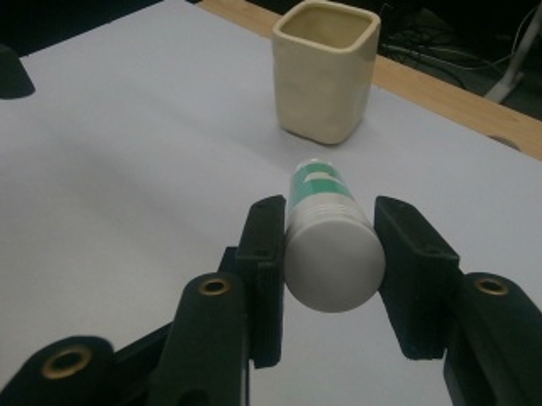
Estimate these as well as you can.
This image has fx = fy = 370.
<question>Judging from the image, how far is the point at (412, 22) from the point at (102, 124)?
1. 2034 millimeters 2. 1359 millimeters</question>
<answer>1. 2034 millimeters</answer>
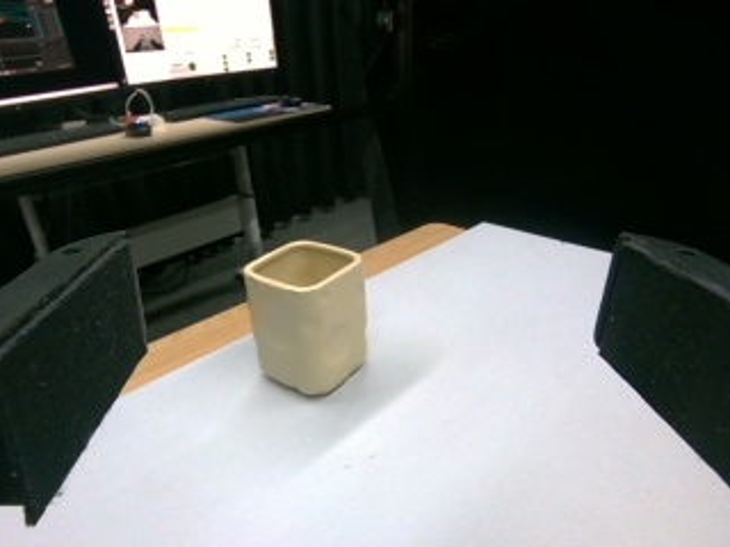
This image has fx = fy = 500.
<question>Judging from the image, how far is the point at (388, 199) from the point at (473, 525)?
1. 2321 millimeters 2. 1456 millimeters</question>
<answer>2. 1456 millimeters</answer>
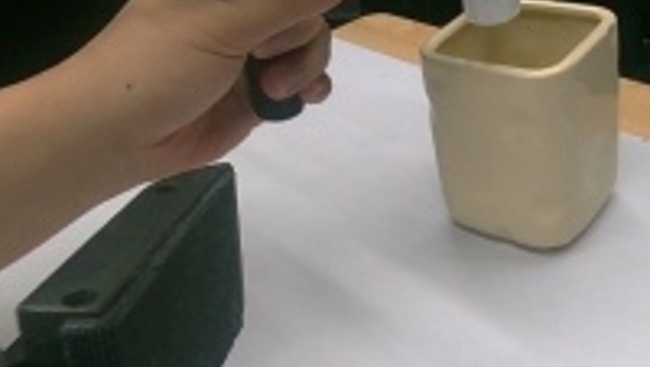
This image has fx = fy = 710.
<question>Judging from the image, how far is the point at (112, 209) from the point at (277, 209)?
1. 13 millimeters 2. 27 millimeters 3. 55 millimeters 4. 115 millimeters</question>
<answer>4. 115 millimeters</answer>
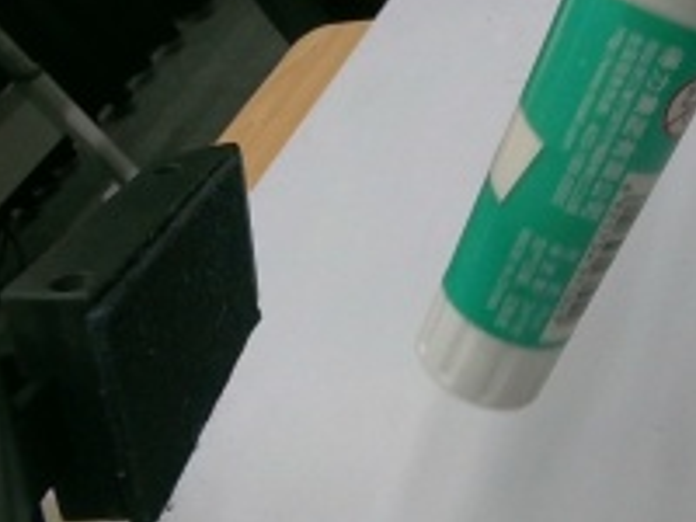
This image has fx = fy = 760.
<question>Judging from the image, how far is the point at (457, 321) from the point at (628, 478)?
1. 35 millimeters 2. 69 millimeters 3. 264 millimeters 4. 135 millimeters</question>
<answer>4. 135 millimeters</answer>
